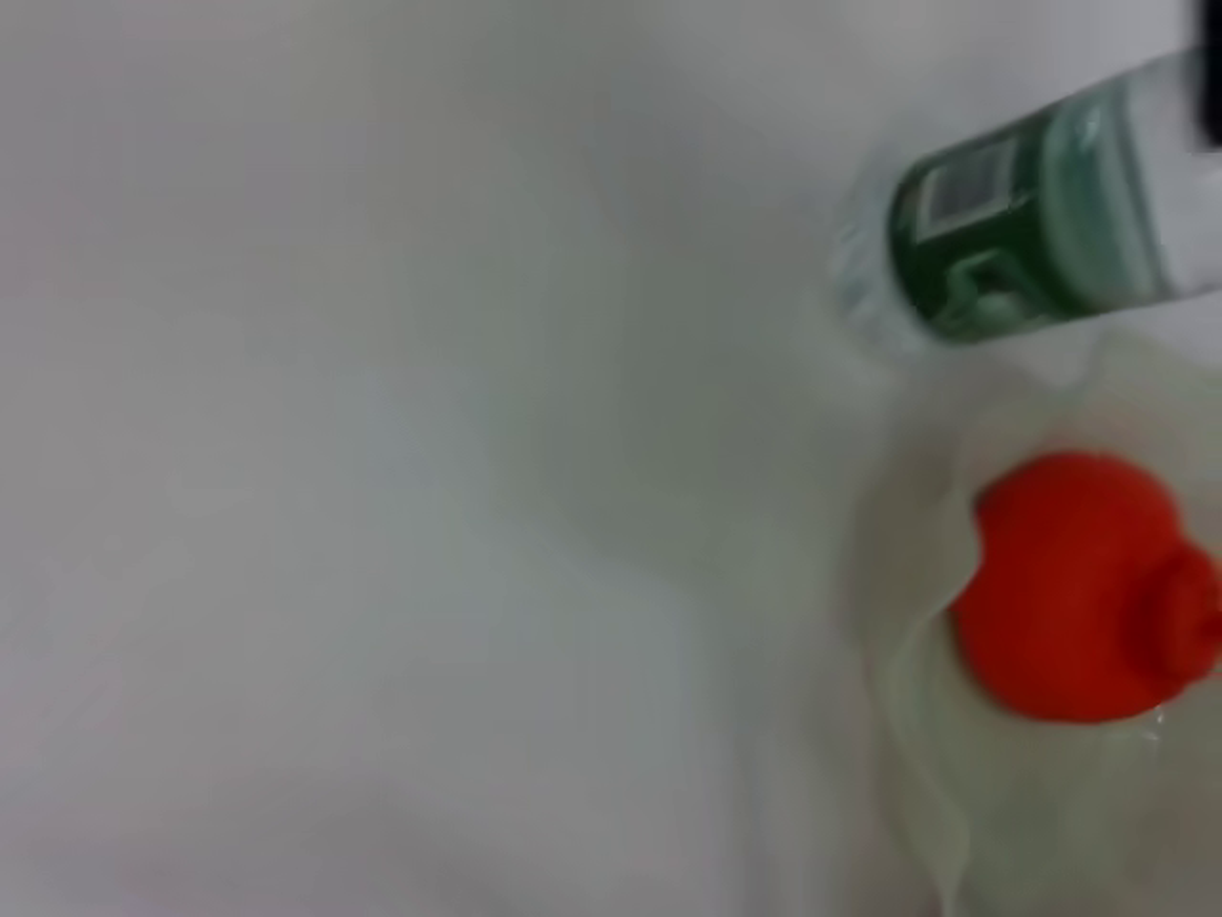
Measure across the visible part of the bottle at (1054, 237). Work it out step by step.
Real size ≈ 5.6 cm
Edge pixels: (1007, 124), (1087, 316)
Size in pixels = √((1087 - 1007)² + (316 - 124)²) = 208 px
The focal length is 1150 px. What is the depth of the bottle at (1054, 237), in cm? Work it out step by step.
Depth = focal length × real size / size in pixels = 1150 × 5.6 / 208 = 31.0 cm
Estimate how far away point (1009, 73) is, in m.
0.428
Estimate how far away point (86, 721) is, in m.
0.246
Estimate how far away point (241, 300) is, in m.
0.271
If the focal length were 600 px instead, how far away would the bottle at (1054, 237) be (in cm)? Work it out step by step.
Depth = focal length × real size / size in pixels = 600 × 5.6 / 208 = 16.2 cm
